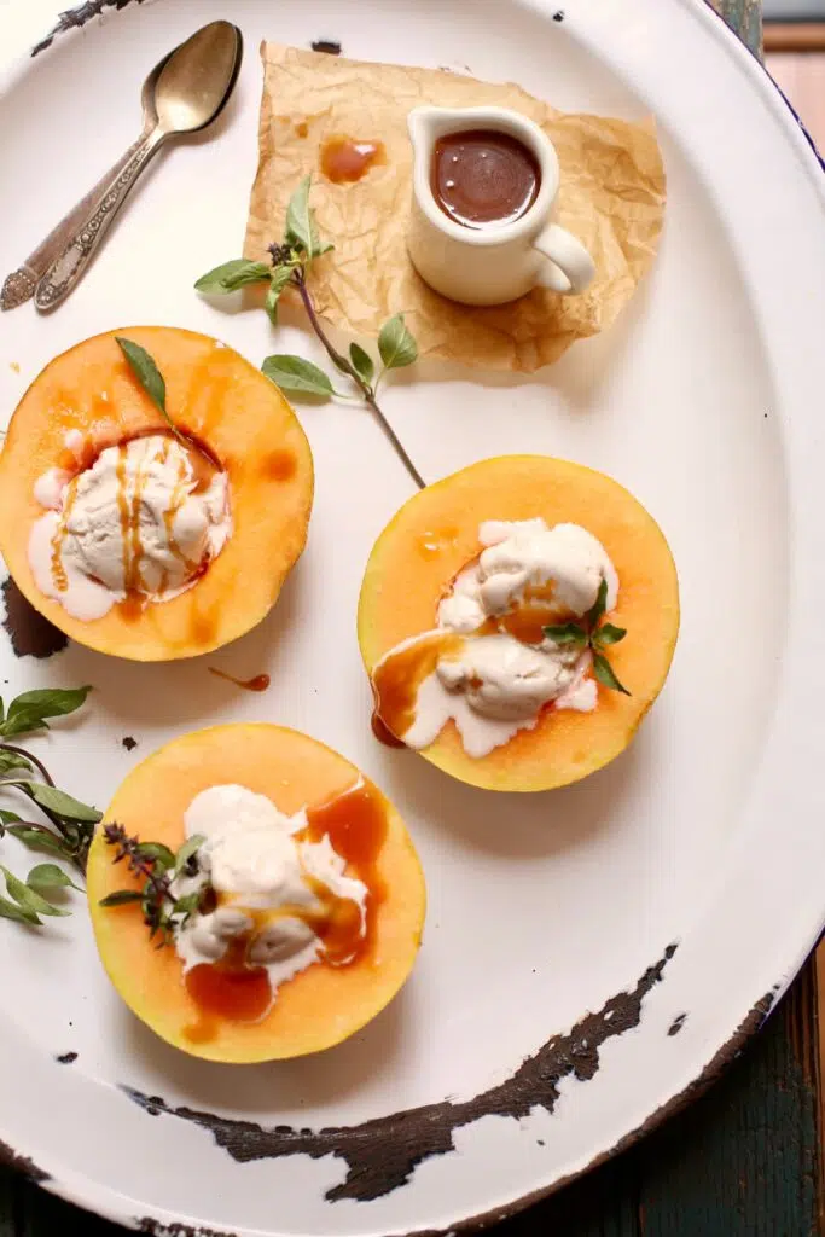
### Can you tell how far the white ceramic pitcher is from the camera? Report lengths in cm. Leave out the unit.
62.4

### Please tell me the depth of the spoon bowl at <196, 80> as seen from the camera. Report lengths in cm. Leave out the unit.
66.8

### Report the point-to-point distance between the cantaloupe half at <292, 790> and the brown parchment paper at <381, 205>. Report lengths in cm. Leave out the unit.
23.7

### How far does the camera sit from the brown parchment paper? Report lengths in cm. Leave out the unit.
67.2

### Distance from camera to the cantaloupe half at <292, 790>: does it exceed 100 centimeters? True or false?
False.

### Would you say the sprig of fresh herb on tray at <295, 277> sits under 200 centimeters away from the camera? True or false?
True.

